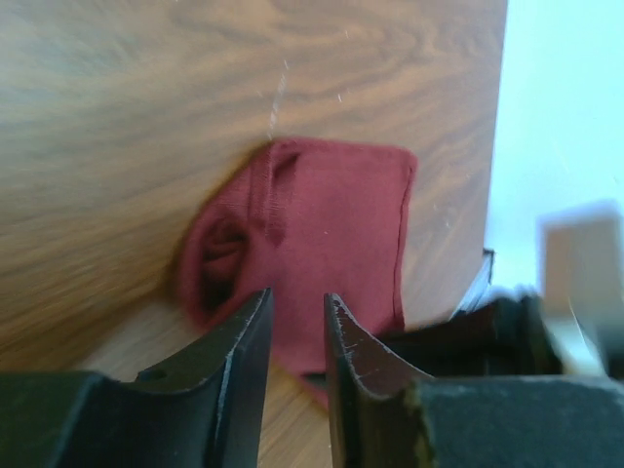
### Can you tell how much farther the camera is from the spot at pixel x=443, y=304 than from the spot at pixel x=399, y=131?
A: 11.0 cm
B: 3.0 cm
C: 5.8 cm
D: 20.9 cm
D

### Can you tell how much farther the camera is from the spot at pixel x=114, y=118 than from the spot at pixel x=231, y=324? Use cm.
2.2 cm

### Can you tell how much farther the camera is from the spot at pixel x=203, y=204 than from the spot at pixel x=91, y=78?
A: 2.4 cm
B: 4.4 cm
B

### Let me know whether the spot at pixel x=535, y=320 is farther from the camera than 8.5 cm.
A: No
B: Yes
B

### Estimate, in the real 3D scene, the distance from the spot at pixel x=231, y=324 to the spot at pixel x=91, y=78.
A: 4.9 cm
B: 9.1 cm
B

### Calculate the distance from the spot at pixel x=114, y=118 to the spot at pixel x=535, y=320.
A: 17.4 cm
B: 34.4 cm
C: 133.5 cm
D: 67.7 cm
A

